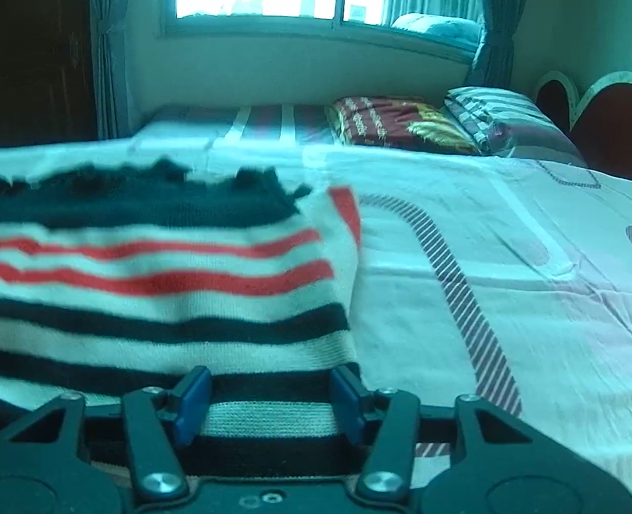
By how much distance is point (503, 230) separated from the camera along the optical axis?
0.343m

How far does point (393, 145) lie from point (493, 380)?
110.7cm

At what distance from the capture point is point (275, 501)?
0.173 ft

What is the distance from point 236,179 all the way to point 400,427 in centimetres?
28.6

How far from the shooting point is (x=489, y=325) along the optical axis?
22.8cm

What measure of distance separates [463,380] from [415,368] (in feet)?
0.098

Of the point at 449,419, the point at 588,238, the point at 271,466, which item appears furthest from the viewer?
the point at 588,238

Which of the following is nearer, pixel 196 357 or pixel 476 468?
pixel 476 468

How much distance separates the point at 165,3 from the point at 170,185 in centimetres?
175.5

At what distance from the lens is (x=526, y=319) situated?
0.238 meters

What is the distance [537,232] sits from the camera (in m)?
0.356

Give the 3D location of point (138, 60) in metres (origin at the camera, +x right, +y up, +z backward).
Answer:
(-0.849, 1.008, -1.543)

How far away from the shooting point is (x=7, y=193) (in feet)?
0.951

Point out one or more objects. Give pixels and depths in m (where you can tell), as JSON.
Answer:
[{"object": "headboard", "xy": [610, 115]}, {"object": "folded maroon-and-yellow cloth", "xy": [389, 123], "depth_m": 1.266}, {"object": "dark wooden door", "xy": [30, 45], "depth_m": 1.370}, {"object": "striped pillow", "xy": [494, 115], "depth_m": 1.315}]

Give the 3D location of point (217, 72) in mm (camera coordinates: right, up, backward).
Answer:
(-457, 917, -1654)

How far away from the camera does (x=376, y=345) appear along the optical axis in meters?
0.206

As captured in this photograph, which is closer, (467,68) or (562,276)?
(562,276)

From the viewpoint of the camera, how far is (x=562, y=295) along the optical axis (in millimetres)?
268
